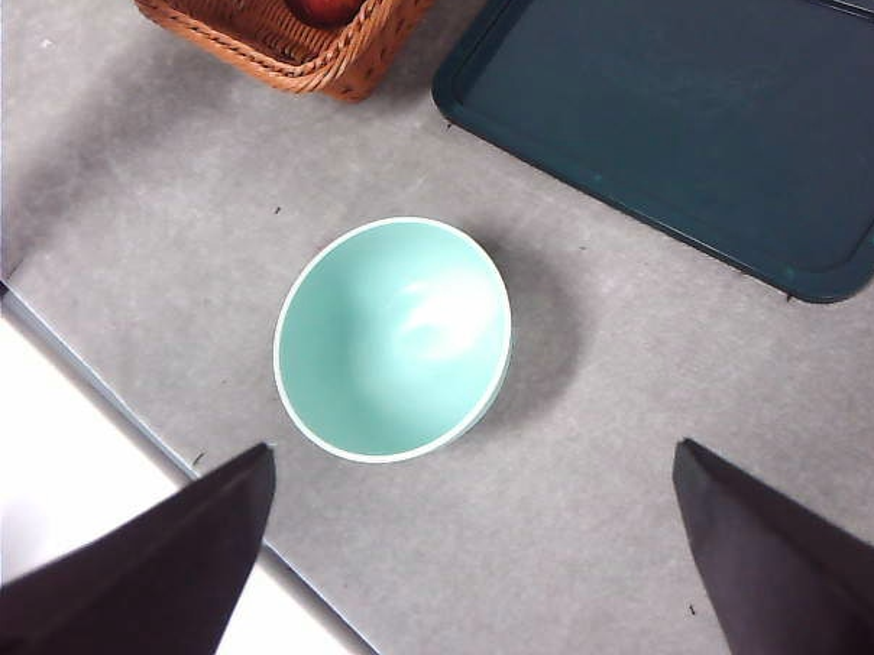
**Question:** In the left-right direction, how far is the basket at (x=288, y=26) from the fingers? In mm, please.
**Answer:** left 129mm

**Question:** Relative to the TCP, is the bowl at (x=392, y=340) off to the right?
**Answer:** no

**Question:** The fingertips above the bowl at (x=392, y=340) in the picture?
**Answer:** no

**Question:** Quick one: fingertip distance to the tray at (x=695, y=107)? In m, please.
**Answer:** 0.296m

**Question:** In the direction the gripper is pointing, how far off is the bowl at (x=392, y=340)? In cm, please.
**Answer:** 23.0cm

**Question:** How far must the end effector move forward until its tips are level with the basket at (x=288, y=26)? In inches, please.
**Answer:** 15.3in

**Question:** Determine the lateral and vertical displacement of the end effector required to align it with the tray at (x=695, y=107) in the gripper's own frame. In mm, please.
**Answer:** right 120mm and up 44mm

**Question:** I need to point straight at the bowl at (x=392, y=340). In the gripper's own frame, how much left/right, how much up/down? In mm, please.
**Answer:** left 46mm and down 78mm

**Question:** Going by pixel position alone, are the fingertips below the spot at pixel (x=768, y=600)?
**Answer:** no

